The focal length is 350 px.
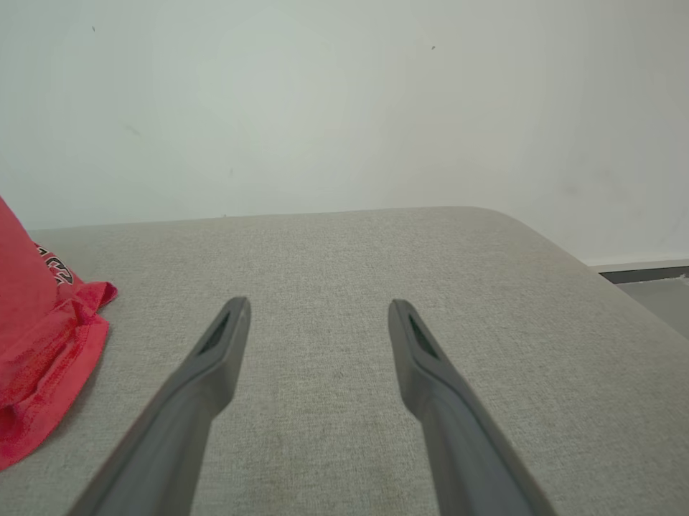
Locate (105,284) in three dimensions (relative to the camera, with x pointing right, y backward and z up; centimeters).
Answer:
(-17.9, -25.3, -2.0)

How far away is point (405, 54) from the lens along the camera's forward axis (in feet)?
1.968

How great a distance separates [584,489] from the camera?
0.555ft

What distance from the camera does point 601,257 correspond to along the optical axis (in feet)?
2.958

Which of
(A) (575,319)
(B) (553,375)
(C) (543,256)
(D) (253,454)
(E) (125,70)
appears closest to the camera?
(D) (253,454)

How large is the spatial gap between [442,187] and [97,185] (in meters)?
0.670

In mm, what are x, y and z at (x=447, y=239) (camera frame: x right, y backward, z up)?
(111, -390, 19)

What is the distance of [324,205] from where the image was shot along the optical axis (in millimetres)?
716

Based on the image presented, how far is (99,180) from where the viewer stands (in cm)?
62.9

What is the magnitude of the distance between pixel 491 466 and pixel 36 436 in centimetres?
21.7

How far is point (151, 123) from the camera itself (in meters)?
0.596

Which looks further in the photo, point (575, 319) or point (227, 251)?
point (227, 251)

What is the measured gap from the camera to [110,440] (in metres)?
0.170

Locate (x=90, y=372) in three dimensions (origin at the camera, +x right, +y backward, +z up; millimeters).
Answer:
(-152, -200, -69)

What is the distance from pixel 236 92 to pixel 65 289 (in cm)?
47.5

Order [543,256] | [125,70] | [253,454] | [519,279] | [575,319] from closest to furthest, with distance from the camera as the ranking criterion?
[253,454] → [575,319] → [519,279] → [543,256] → [125,70]

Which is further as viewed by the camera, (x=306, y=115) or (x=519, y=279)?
(x=306, y=115)

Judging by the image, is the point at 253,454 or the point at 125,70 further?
the point at 125,70

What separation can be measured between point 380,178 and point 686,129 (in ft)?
2.171

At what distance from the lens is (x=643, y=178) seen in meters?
0.796

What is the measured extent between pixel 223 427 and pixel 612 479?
0.642ft

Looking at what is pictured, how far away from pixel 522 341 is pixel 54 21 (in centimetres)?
76.2

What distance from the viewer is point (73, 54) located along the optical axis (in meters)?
0.529
